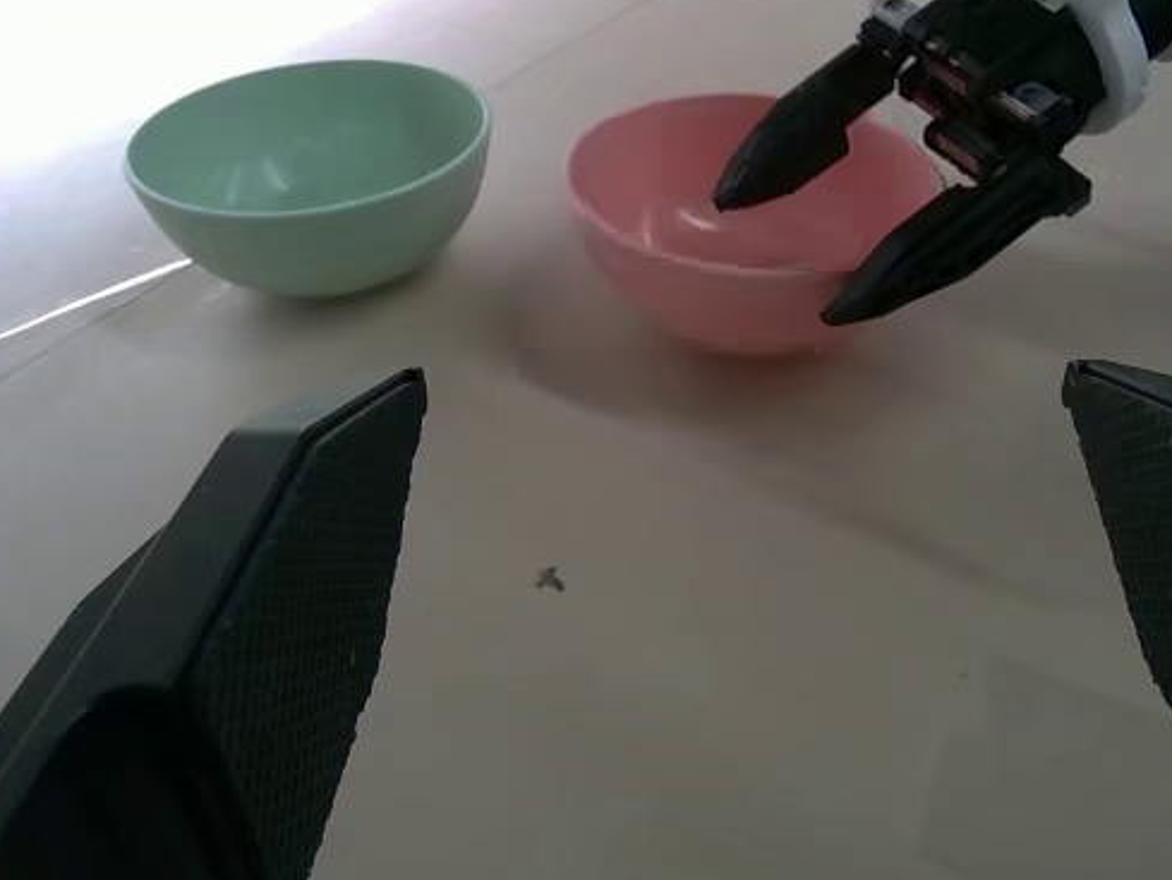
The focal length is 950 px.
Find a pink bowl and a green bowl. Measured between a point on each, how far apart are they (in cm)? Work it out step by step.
Pink bowl: at (665, 171), depth: about 37.3 cm
Green bowl: at (317, 178), depth: about 40.3 cm
Gap across the image: about 14.8 cm
Depth gap = 40.3 - 37.3 = 3.0 cm
Straight-line distance = sqrt(gap across the image^2 + depth gap^2) = sqrt(14.8^2 + 3.0^2) = 15.1 cm
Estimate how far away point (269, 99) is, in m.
0.400
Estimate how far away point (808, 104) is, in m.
0.303
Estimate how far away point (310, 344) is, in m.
0.332
